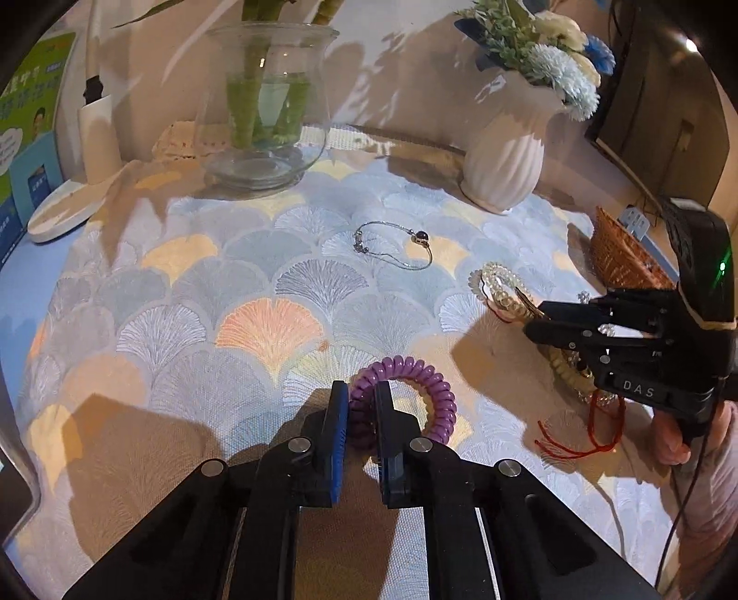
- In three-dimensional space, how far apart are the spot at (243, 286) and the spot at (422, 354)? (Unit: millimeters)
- roughly 111 mm
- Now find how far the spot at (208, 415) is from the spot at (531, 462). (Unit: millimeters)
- roughly 168 mm
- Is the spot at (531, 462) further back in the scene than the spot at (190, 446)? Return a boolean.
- true
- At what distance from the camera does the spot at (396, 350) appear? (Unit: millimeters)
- roughly 154 mm
